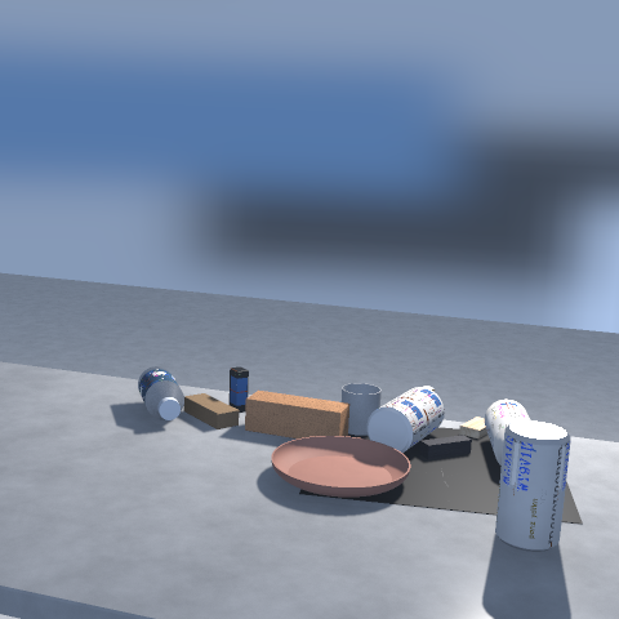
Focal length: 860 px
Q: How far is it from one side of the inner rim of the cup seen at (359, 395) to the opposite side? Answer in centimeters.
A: 5.3 centimetres.
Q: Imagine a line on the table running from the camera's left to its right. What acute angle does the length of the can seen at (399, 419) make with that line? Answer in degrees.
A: 60°.
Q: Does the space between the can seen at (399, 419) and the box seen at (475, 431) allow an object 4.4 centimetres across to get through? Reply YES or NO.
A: NO.
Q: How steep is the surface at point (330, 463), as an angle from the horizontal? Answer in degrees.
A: 0°.
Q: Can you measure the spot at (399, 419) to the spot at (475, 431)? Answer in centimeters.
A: 15.6 centimetres.
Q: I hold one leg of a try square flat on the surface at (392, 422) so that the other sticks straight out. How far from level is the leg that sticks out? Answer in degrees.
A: 0°.
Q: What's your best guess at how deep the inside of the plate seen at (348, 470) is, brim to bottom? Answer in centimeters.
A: 2.0 centimetres.
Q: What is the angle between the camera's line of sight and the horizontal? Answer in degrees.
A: 11°.
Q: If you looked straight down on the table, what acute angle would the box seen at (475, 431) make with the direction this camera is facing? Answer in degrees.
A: 36°.
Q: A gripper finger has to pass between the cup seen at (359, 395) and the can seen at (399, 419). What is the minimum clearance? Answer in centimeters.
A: 1.6 centimetres.
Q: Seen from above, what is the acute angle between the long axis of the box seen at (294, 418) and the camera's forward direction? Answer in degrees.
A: 72°.
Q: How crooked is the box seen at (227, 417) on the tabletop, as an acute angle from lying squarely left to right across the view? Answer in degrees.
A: 52°.
